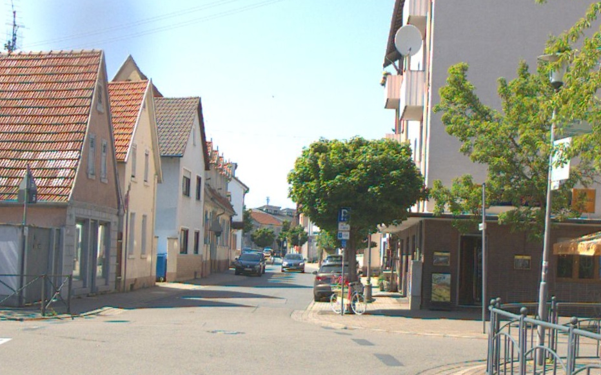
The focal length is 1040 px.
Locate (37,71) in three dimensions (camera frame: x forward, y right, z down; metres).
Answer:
(34.30, -8.66, -3.64)

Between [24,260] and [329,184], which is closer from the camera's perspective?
[24,260]

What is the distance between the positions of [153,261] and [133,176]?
4.99 meters

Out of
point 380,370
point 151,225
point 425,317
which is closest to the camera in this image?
point 380,370

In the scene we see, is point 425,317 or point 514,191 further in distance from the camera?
point 425,317

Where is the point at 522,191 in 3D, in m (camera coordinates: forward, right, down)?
(27.55, 5.84, 0.10)

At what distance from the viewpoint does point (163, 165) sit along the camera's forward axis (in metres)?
50.6

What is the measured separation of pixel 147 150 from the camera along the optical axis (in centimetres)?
4227

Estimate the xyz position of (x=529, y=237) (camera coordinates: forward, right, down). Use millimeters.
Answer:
(27016, 5910, 1239)

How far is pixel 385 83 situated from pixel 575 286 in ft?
70.8

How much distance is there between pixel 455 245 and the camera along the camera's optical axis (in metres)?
32.9

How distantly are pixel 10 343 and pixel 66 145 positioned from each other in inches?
610

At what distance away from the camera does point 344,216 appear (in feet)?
99.7

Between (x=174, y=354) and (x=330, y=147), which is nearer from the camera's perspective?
(x=174, y=354)

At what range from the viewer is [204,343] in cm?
1740

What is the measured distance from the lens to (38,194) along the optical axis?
30.7 meters

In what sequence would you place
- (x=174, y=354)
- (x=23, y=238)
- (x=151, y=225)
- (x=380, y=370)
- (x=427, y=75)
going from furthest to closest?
1. (x=151, y=225)
2. (x=427, y=75)
3. (x=23, y=238)
4. (x=174, y=354)
5. (x=380, y=370)

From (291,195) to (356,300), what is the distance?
3774 mm

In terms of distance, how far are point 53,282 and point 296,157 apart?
8.24 metres

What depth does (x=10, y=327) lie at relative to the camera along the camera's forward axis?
20529 millimetres

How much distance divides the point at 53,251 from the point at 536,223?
43.4 ft

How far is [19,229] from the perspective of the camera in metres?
26.2

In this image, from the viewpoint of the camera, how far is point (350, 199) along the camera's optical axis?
3010cm
